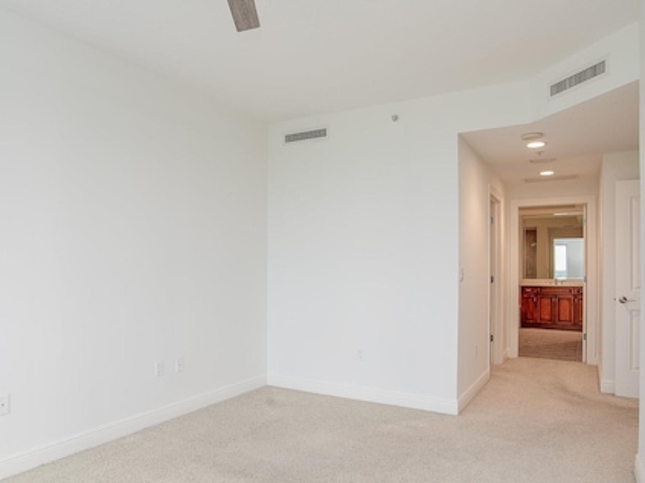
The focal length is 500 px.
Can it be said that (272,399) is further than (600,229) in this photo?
No

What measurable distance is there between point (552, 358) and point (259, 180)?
459 centimetres

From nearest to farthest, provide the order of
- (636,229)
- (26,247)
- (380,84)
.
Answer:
(26,247) → (380,84) → (636,229)

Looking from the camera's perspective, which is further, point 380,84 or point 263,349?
point 263,349

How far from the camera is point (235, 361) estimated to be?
4.57 m

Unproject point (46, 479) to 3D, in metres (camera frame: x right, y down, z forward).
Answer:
(-1.57, 1.35, 2.62)

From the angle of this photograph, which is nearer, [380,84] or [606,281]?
[380,84]

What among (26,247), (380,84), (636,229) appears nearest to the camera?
(26,247)

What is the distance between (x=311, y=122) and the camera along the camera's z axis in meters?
4.92

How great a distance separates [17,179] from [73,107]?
64cm

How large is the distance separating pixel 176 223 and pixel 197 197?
352 millimetres

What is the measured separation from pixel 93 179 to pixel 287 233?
2144 millimetres

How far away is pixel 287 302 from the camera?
4.97 metres

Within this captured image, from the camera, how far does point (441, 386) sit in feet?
13.8

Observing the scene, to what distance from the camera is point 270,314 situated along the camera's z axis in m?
5.05

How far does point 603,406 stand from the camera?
4454 millimetres

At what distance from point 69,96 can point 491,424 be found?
152 inches

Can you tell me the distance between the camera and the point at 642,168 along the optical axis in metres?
2.75

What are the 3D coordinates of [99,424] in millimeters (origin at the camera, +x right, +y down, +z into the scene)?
(-1531, 1257, 3217)

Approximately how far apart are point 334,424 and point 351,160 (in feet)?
7.76

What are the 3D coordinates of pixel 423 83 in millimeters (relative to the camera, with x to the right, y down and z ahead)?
(778, -1242, 4073)

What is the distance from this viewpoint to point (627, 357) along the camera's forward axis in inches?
191

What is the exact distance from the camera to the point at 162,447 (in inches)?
125
